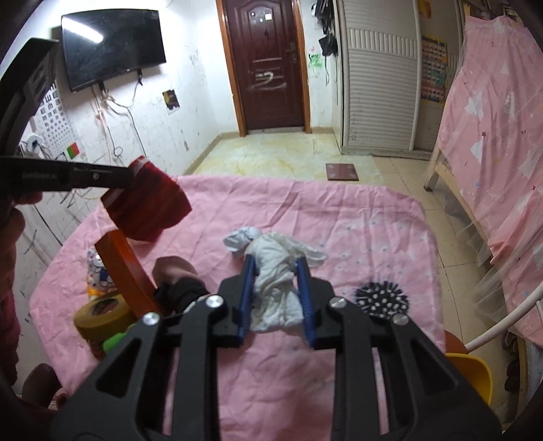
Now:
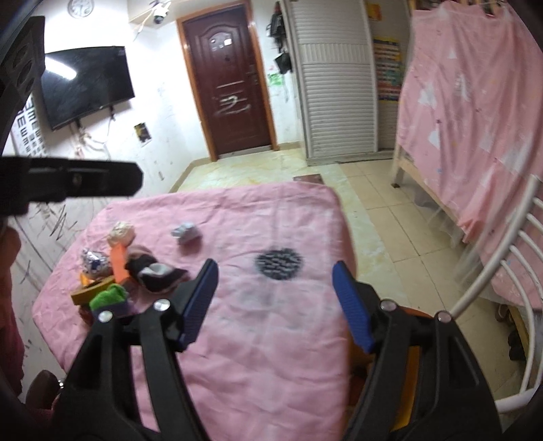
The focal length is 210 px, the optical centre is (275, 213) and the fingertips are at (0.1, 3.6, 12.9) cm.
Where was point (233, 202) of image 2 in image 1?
[307, 203]
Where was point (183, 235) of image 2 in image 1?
[242, 247]
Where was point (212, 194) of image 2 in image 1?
[276, 186]
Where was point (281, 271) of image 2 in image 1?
[386, 315]
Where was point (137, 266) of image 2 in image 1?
[175, 296]
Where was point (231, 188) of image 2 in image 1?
[300, 181]
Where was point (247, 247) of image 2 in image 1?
[340, 276]
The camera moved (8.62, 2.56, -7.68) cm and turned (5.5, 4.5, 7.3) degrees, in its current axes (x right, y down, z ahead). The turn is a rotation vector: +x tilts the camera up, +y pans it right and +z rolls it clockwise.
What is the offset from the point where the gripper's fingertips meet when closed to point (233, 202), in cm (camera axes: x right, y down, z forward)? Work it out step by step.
Same point in image 1: (307, 203)
Lens distortion: small
Without the rotation = (307, 203) rotated by (-5.5, -4.5, -7.3) degrees = (290, 220)
Disparity in x = 290 - 233 = 57 px
Pixels from centre = 290 - 275 = 15 px
Depth = (focal length * move right - pixels from centre * move ahead) / disparity = (210 * 8.62 - 15 * (-7.68)) / 57 = (1810.2 - (-115.2)) / 57 = 1925.4 / 57 = 33.8 cm
Right of the camera = (x - centre x) * depth / focal length = (233 - 275) * 33.8 / 210 = -6.8 cm
Down from the camera = (y - centre y) * depth / focal length = (202 - 213) * 33.8 / 210 = -1.8 cm
Offset = (right, down, depth) - fingertips = (-6.8, -1.8, 33.8) - (0.1, 3.6, 12.9) = (-6.9, -5.4, 20.9) cm
Would the fingertips close on that exact spot? no
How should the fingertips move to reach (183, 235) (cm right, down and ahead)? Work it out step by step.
Same point in image 1: (242, 247)
Lens distortion: too large to triangulate
Depth by eye ≈ 26.5 cm
Right of the camera ≈ -12.5 cm
Down from the camera ≈ 3.0 cm
Offset = (right, down, depth) - fingertips = (-12.5, 3.0, 26.5) - (0.1, 3.6, 12.9) = (-12.6, -0.6, 13.6) cm
Would the fingertips close on that exact spot? no
